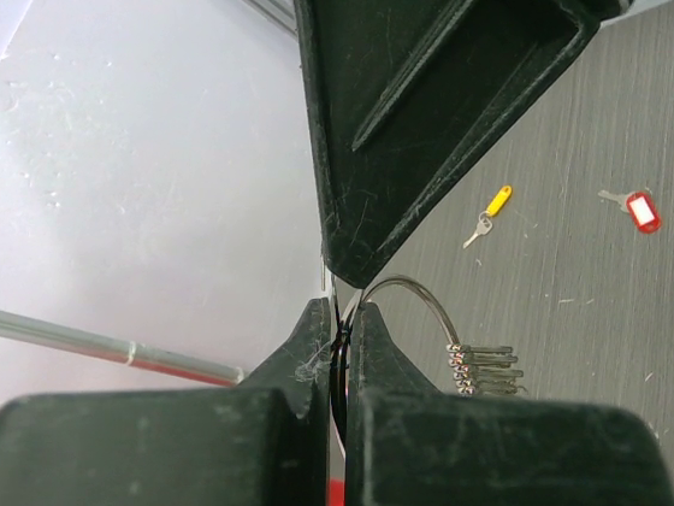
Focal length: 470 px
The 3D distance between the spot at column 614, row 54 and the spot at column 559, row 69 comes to 60.9 cm.
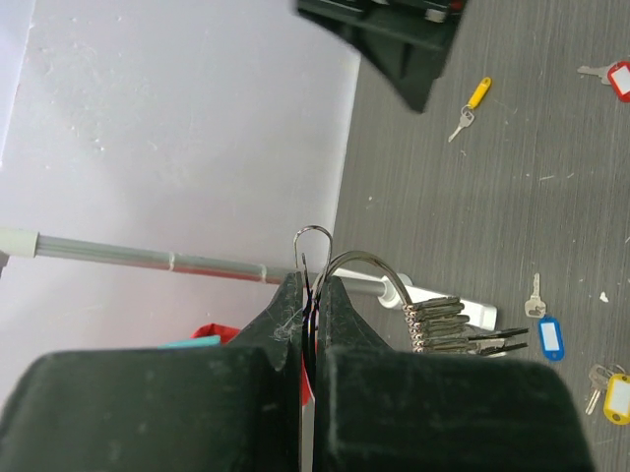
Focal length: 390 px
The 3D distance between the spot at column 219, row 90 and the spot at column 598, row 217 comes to 62.2 cm.
